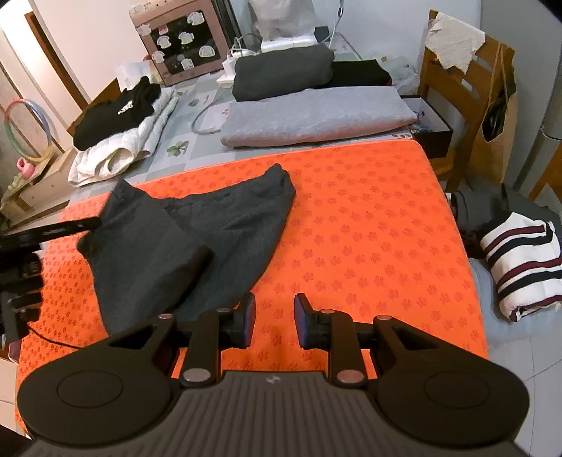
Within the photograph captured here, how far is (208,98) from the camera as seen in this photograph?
1.947 ft

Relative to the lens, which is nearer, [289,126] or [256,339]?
[256,339]

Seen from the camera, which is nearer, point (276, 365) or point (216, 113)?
point (276, 365)

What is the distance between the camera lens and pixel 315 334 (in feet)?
0.297

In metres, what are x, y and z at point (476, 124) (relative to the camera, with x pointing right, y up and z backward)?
(0.612, 0.342, -0.569)

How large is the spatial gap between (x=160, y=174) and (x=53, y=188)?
9.216 ft

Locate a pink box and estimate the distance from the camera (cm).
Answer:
(179, 39), 60.2 cm

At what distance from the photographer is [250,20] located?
28.15 inches

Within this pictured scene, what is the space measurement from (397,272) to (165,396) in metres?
0.264

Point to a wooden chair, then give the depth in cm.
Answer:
(460,77), 60.2 cm

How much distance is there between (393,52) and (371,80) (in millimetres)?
639

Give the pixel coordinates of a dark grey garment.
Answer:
[197,239]

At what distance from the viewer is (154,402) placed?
44 millimetres

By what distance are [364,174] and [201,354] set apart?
33.3 cm

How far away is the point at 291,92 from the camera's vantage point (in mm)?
429

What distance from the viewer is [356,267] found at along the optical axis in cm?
27.5

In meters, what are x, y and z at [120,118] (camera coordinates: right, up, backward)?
(-0.353, 0.267, -0.473)

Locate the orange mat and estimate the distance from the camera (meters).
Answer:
(358, 225), 0.302 meters

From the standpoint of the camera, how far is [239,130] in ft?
1.320

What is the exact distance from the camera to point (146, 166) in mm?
489

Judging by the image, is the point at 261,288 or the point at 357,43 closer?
the point at 261,288

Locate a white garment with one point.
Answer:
(119,141)
